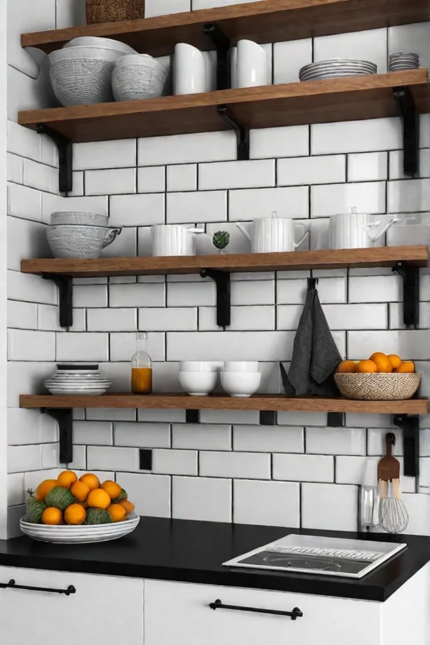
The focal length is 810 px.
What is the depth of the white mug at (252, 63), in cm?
241.6
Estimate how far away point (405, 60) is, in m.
2.281
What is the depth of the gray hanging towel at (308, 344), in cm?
238.9
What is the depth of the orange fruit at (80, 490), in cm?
229.3
